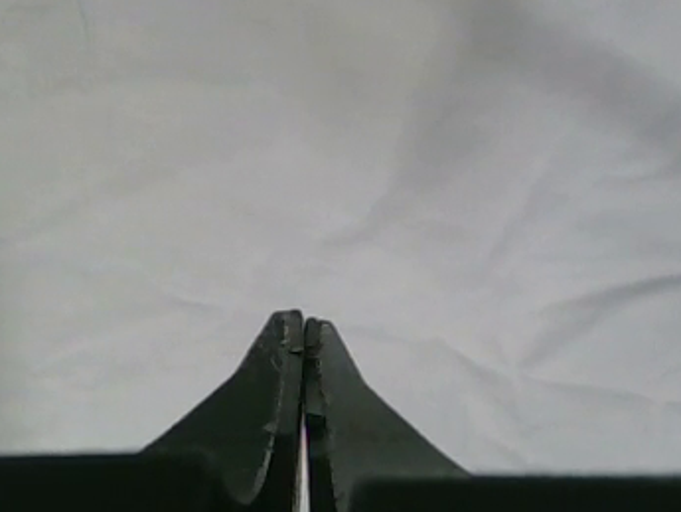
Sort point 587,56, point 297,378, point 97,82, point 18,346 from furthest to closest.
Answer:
point 18,346, point 97,82, point 587,56, point 297,378

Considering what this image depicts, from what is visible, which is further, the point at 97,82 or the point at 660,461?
the point at 660,461

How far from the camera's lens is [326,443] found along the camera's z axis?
86 millimetres

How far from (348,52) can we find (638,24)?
0.063m

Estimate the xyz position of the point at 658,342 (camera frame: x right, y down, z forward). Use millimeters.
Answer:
(84, 23, 206)

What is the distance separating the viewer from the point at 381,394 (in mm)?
232

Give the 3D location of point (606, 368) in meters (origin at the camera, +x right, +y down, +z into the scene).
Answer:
(0.073, 0.031, 0.213)

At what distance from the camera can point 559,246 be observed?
0.642ft

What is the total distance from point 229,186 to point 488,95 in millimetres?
71

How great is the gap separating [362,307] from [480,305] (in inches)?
1.28

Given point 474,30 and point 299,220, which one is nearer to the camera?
point 474,30

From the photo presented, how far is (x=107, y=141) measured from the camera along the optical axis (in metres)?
0.202

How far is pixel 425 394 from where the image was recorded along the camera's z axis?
0.229 m

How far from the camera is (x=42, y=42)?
7.49 inches

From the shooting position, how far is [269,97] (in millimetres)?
187

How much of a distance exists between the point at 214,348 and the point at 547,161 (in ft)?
0.373

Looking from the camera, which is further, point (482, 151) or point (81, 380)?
point (81, 380)

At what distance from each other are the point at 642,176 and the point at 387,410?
0.371 feet

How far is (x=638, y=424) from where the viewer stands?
221 millimetres

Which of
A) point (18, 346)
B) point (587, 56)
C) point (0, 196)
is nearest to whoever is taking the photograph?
point (587, 56)

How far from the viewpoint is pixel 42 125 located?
0.203 m

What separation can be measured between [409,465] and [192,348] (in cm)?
16.6

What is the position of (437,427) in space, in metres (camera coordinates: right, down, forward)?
(0.029, 0.052, 0.236)
